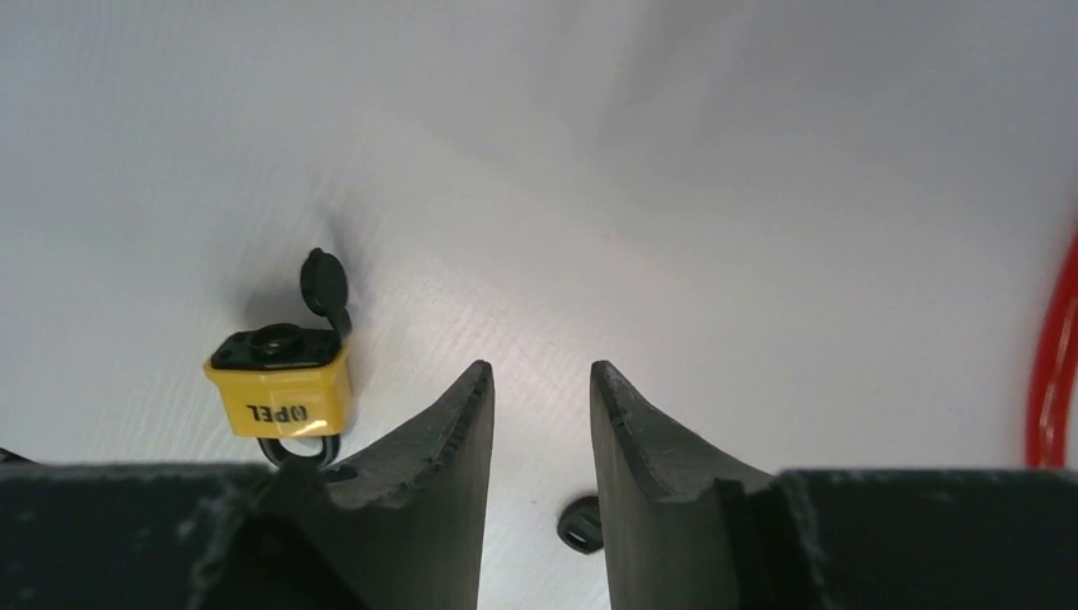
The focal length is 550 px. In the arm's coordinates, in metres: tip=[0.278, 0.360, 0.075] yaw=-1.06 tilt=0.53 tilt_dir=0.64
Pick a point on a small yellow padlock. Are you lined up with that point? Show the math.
Small yellow padlock: pixel (275, 369)
Spot straight below the gripper: (555, 291)
Error right in the picture ≈ -0.100 m
Error up in the picture ≈ -0.021 m
Picture right, in the arm's axes = (cos(yaw), sin(yaw)) = (cos(-1.06), sin(-1.06)) = (0.489, -0.872)
Picture up, in the arm's axes = (-sin(yaw), cos(yaw)) = (0.872, 0.489)
Move = error right × picture right + error up × picture up = -0.100 × (0.489, -0.872) + (-0.021) × (0.872, 0.489) = (-0.067, 0.077) m
Target = tip + move = (0.278, 0.360) + (-0.067, 0.077) = (0.211, 0.437) m
Length of the move = √((-0.067)² + 0.077²) = 0.102 m
Lined up (within 0.02 m)? 0.102 ≥ 0.02, so no
